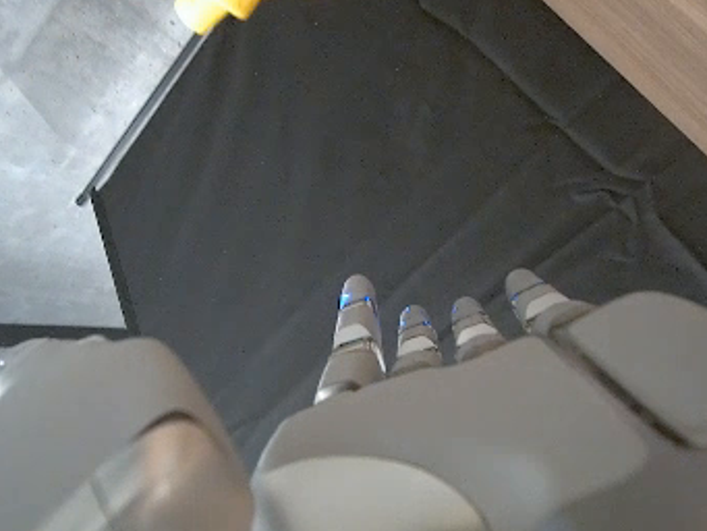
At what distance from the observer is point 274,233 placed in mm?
741

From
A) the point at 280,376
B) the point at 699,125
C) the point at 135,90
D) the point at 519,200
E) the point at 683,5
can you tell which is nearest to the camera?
the point at 683,5

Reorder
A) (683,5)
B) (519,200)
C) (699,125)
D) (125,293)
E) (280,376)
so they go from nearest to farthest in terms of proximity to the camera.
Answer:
(683,5) < (699,125) < (519,200) < (280,376) < (125,293)

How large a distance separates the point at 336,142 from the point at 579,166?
13.38 inches

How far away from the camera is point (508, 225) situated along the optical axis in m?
0.560

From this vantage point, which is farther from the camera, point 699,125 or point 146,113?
point 146,113

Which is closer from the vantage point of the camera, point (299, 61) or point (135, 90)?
point (299, 61)

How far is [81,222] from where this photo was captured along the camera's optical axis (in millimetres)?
1230

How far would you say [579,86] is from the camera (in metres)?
0.550

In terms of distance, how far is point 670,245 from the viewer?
47.9 cm

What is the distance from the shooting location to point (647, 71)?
1.543 feet

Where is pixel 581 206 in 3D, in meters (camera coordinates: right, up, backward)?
(0.252, 0.061, -0.525)

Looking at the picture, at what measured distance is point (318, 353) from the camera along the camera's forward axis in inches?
26.14

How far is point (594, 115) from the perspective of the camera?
536 millimetres

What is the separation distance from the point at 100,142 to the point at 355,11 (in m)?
0.706

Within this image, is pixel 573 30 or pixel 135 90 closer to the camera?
pixel 573 30

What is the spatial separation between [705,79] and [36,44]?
104.9 centimetres

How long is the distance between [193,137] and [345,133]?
350 mm

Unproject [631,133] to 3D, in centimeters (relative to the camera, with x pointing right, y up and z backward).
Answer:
(30.0, 13.2, -51.4)

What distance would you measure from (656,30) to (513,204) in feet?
0.685

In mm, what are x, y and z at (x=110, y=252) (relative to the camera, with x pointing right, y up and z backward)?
(-520, 27, -962)

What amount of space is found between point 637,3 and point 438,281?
1.060 ft

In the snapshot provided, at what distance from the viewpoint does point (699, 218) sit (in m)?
0.472
